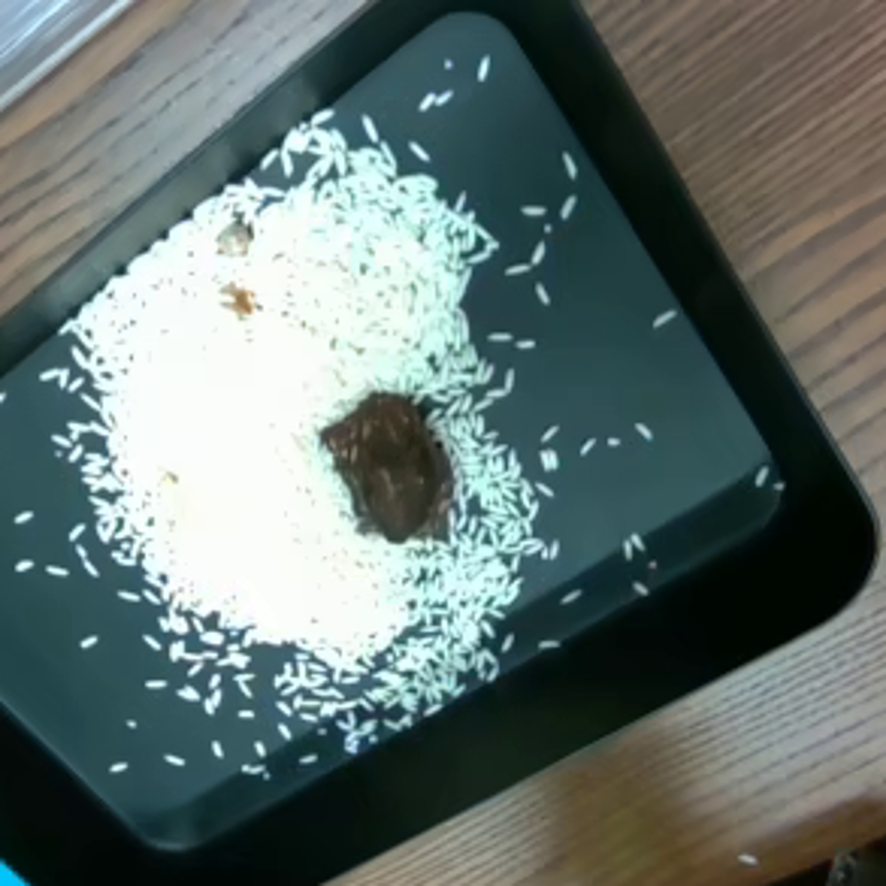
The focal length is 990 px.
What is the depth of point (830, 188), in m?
0.249
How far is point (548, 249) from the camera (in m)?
0.258
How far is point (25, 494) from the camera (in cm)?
30.0
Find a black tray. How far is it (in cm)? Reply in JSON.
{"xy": [164, 848], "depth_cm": 35.7}
